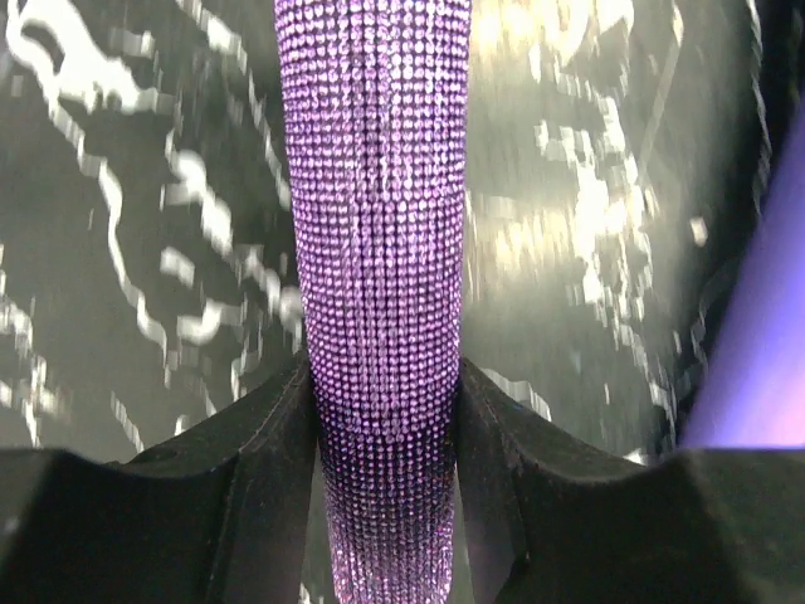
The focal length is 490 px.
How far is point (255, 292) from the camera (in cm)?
16.1
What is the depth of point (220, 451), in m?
0.075
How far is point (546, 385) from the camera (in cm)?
17.8
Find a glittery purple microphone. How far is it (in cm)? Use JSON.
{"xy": [377, 252], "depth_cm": 10.7}
